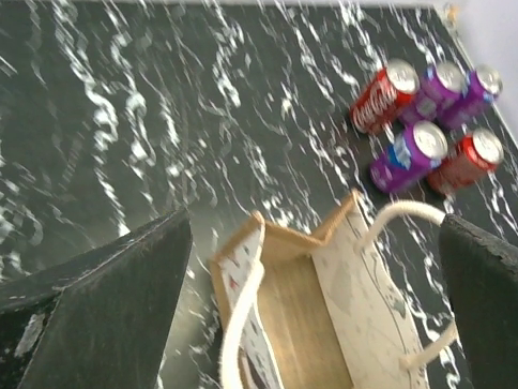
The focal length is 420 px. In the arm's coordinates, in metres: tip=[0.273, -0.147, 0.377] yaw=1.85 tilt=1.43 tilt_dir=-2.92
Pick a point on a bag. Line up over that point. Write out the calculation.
Bag: pixel (321, 338)
Where the gripper would land: (175, 353)
Offset right in the picture ≈ 0.163 m
Offset up in the picture ≈ 0.027 m
Picture right, in the arm's axes = (cos(yaw), sin(yaw)) = (cos(1.85), sin(1.85)) = (-0.276, 0.961)
Picture up, in the arm's axes = (-sin(yaw), cos(yaw)) = (-0.961, -0.276)
Move = offset right · picture right + offset up · picture up = 0.163 · (-0.276, 0.961) + 0.027 · (-0.961, -0.276) = (-0.071, 0.149) m
New position = tip + move = (0.273, -0.147) + (-0.071, 0.149) = (0.202, 0.002) m
Length of the move = √((-0.071)² + 0.149²) = 0.165 m
Already lined up (within 0.02 m)? 0.165 ≥ 0.02, so no
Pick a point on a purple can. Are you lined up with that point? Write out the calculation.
Purple can: pixel (419, 148)
Where the gripper would land: (175, 353)
Offset right in the picture ≈ 0.246 m
Offset up in the picture ≈ 0.249 m
Picture right, in the arm's axes = (cos(yaw), sin(yaw)) = (cos(1.85), sin(1.85)) = (-0.276, 0.961)
Picture up, in the arm's axes = (-sin(yaw), cos(yaw)) = (-0.961, -0.276)
Move = offset right · picture right + offset up · picture up = 0.246 · (-0.276, 0.961) + 0.249 · (-0.961, -0.276) = (-0.307, 0.168) m
New position = tip + move = (0.273, -0.147) + (-0.307, 0.168) = (-0.034, 0.021) m
Length of the move = √((-0.307)² + 0.168²) = 0.350 m
Lined up (within 0.02 m)? 0.350 ≥ 0.02, so no
